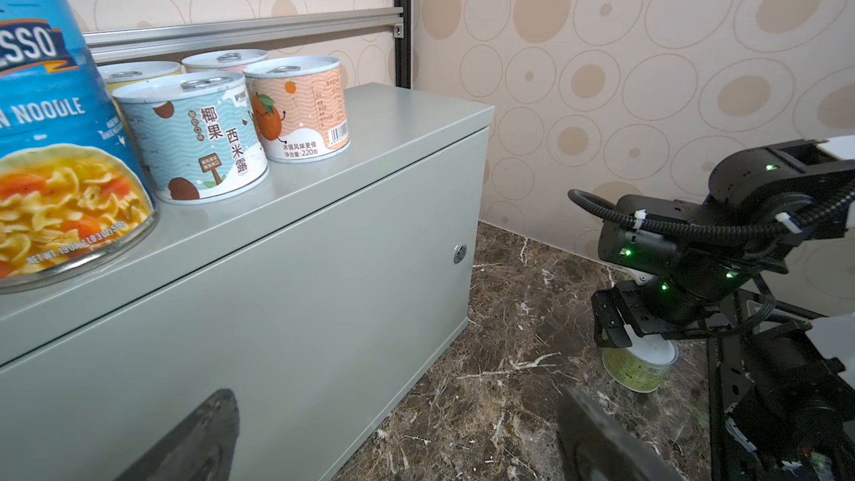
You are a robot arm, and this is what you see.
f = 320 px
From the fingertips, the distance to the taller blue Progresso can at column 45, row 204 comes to 0.165 m.
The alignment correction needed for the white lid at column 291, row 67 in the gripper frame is 0.078 m left and 0.075 m up.
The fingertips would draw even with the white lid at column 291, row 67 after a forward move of 0.210 m.
